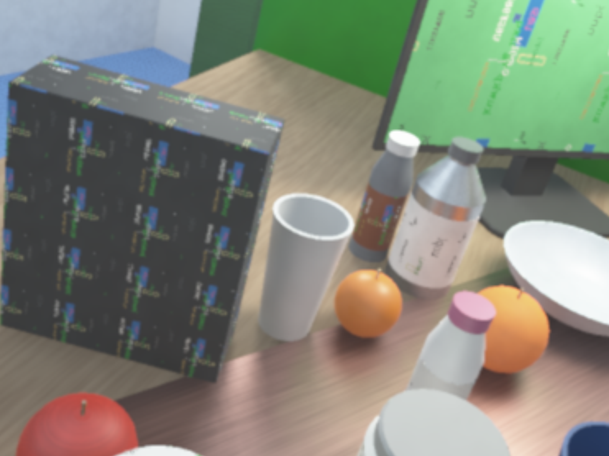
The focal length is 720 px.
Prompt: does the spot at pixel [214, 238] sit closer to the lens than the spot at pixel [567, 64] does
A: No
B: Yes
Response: B

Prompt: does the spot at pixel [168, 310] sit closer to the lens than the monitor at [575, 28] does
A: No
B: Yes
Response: B

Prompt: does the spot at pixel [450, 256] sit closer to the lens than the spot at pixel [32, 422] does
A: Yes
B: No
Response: B

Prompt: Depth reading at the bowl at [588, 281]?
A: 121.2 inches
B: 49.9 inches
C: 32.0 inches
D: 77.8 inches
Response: C

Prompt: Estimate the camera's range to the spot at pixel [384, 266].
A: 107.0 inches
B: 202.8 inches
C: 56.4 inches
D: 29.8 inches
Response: D

